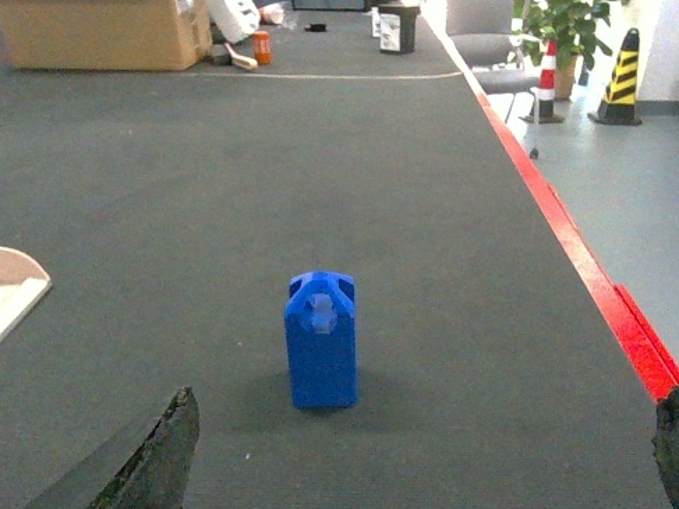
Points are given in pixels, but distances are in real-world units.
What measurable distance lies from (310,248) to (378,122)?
521 millimetres

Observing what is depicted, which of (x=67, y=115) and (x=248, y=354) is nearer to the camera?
(x=248, y=354)

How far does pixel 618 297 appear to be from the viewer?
0.493 meters

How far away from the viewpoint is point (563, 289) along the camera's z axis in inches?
20.69

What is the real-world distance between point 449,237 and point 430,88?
75.3 centimetres

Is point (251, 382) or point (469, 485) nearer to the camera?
point (469, 485)

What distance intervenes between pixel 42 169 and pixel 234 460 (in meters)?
0.678

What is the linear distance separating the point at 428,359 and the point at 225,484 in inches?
7.15

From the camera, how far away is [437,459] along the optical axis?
345 mm

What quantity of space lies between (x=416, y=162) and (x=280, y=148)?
225 millimetres

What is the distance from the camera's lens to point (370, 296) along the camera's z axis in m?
0.521

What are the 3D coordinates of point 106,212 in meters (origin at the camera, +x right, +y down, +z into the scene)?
(-0.288, -0.051, 0.711)

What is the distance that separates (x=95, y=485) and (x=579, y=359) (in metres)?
0.424

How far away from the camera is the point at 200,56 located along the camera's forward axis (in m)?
1.623

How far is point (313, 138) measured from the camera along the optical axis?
0.974 metres

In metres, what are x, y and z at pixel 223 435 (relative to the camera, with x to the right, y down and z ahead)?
(-0.076, 0.121, 0.369)

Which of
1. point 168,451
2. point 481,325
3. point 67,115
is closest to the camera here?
point 168,451

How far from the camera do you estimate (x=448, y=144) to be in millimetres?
940

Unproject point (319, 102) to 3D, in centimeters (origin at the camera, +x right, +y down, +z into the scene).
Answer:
(-3.9, -31.9, 119.6)

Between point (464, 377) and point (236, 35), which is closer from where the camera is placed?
point (464, 377)

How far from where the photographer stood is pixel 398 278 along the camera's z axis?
551mm

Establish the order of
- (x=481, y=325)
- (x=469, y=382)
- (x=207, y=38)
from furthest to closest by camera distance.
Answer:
(x=207, y=38) → (x=481, y=325) → (x=469, y=382)

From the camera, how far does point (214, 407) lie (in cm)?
39.4
